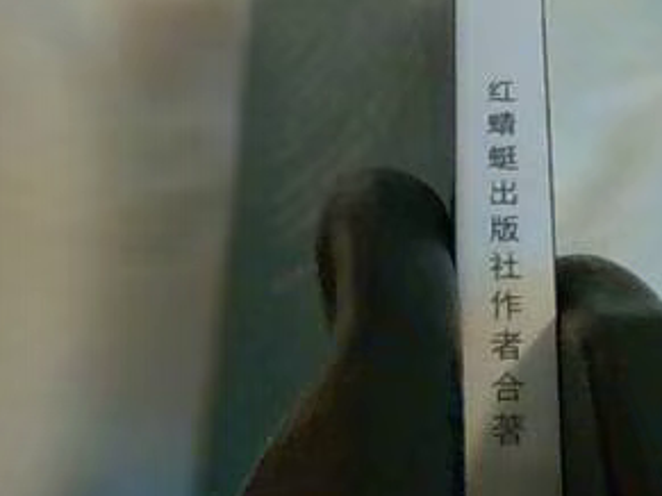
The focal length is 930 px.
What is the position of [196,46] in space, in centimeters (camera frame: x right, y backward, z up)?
(-3.9, -27.7, 6.0)

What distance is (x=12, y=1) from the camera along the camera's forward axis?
0.848 feet

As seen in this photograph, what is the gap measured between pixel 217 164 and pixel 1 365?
0.078 meters

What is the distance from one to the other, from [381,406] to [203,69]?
0.724 feet

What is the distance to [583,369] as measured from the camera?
0.072 meters

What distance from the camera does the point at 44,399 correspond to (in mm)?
207

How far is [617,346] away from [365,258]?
0.89 inches

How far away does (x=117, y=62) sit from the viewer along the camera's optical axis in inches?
10.32

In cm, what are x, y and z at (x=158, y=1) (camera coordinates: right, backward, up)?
(-5.1, -28.2, 7.4)

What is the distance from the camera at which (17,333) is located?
0.695ft

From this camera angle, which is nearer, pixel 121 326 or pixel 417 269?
pixel 417 269

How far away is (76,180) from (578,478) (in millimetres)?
190

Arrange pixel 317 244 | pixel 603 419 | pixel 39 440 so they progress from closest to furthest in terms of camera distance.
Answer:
pixel 603 419, pixel 317 244, pixel 39 440

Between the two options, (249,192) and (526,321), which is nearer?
(526,321)

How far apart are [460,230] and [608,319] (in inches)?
0.64

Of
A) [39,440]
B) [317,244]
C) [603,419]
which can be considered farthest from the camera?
[39,440]

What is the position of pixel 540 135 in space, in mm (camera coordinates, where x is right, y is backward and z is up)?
(20, -88, 11)

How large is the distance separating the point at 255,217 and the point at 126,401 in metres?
0.051

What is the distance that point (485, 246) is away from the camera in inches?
3.31

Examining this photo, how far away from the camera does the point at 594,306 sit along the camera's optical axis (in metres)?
0.078

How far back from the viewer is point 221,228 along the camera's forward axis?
0.242 metres

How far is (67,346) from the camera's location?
214 mm
